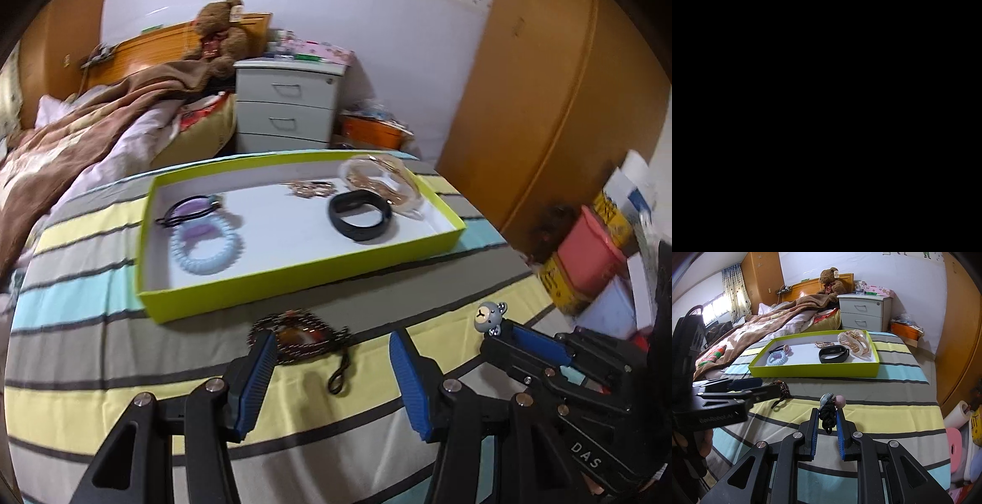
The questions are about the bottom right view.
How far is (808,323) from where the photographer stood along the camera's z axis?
0.825 meters

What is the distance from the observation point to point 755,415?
17.6 centimetres

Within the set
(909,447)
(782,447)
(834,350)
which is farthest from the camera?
(834,350)

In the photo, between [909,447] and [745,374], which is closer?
[909,447]

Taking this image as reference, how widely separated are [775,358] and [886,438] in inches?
11.94

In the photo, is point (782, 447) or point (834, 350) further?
point (834, 350)

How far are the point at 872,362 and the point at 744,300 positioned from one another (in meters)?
2.929

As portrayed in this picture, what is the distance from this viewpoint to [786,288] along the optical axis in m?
1.475

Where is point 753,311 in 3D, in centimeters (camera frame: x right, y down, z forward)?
(-157.1, -152.8, 191.0)

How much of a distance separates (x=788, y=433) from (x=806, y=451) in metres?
0.099

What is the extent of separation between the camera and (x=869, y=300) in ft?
2.329

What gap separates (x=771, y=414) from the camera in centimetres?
17.5

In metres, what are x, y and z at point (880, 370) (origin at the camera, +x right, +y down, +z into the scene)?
(0.106, -0.023, 0.215)

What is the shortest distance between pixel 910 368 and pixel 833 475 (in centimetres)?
24.1

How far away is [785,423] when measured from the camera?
0.530ft

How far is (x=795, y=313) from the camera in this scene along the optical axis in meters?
0.763

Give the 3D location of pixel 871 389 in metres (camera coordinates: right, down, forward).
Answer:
(0.074, 0.012, 0.186)

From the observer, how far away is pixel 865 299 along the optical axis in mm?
718

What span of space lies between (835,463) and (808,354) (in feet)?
0.798

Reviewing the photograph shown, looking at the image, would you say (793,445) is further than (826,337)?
No

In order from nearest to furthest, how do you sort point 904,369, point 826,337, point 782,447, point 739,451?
point 782,447, point 739,451, point 904,369, point 826,337

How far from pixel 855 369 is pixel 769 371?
6.67 inches

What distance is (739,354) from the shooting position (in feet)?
1.696
